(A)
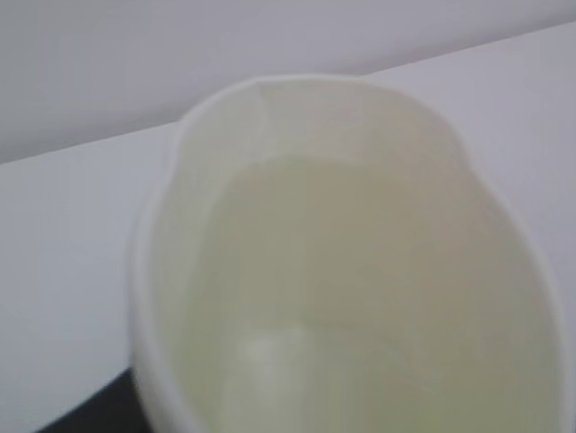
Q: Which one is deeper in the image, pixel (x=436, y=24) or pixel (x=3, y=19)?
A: pixel (x=436, y=24)
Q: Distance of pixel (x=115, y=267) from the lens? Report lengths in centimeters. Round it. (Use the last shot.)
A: 24
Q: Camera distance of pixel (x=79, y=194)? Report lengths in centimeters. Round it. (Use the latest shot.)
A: 28
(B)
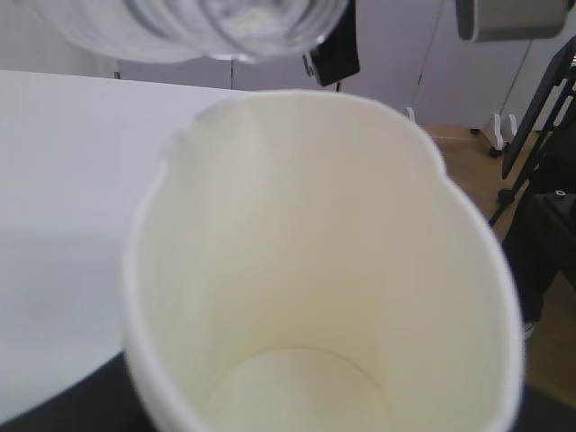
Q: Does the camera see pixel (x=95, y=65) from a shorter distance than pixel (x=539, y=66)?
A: Yes
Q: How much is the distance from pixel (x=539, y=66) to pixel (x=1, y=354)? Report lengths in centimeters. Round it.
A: 215
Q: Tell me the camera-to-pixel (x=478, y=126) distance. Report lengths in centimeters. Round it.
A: 202
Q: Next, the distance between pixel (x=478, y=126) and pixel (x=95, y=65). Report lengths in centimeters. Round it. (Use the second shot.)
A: 160
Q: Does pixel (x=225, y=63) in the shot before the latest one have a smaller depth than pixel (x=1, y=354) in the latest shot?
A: No
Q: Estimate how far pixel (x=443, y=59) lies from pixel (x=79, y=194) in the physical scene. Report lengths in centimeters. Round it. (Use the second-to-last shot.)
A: 32
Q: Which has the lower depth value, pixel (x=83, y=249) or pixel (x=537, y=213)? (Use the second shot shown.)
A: pixel (x=83, y=249)
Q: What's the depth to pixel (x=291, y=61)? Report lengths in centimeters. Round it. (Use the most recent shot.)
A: 161
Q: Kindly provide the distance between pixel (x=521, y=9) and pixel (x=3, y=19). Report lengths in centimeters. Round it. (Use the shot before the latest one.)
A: 44
